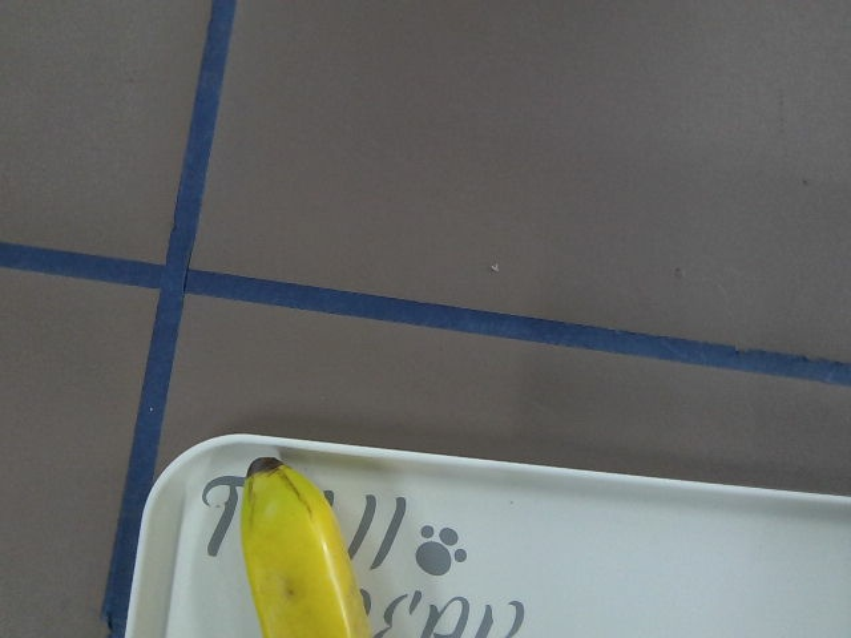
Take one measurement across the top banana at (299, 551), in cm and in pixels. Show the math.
Real size ≈ 3.3 cm
Opposite edges: (246, 565), (342, 540)
Size in the image = √((342 - 246)² + (565 - 540)²) = 99 px
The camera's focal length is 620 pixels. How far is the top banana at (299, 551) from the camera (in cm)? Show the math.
Distance = focal length × real size / size in the image = 620 × 3.3 / 99 = 20.7 cm
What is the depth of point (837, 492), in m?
0.258
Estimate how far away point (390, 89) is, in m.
0.260
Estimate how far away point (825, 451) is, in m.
0.259
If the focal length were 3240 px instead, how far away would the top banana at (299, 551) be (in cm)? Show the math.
Distance = focal length × real size / size in the image = 3240 × 3.3 / 99 = 108.0 cm
